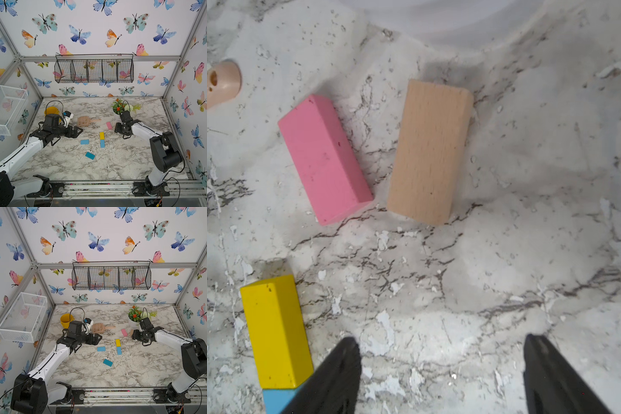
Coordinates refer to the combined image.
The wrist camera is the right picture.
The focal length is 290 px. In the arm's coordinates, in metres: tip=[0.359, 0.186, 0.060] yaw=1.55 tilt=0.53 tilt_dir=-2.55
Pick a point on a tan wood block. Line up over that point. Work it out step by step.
Tan wood block: pixel (430, 150)
Going straight down, the gripper lands at: (470, 296)
Gap right in the picture ≈ -0.015 m
Gap up in the picture ≈ 0.068 m
Picture right, in the arm's axes = (cos(yaw), sin(yaw)) = (cos(1.55), sin(1.55)) = (0.021, 1.000)
Picture up, in the arm's axes = (-sin(yaw), cos(yaw)) = (-1.000, 0.021)
Move = gap right × picture right + gap up × picture up = -0.015 × (0.021, 1.000) + 0.068 × (-1.000, 0.021) = (-0.068, -0.014) m
Target = tip + move = (0.359, 0.186) + (-0.068, -0.014) = (0.291, 0.172) m
Distance to move = √((-0.068)² + (-0.014)²) = 0.069 m
Lined up before moving (within 0.02 m)? 0.069 ≥ 0.02, so no
